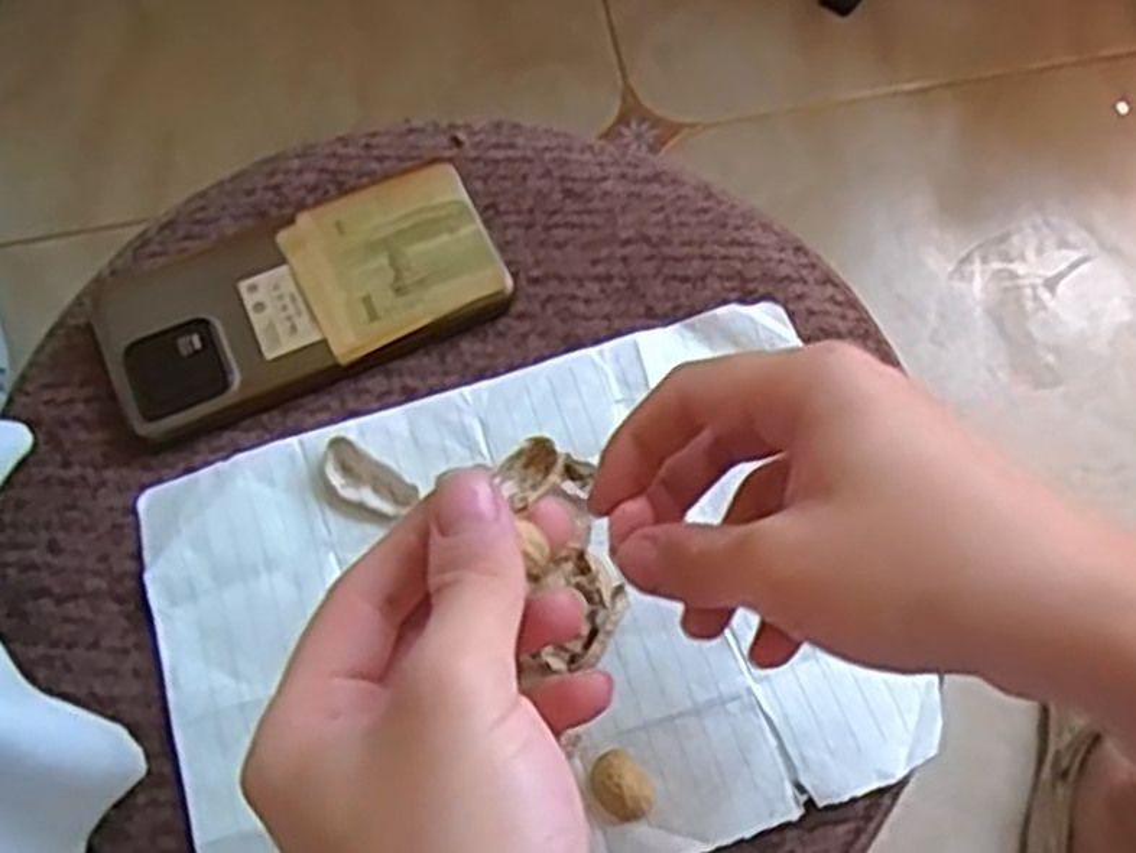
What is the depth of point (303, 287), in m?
0.44
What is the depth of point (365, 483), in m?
0.41
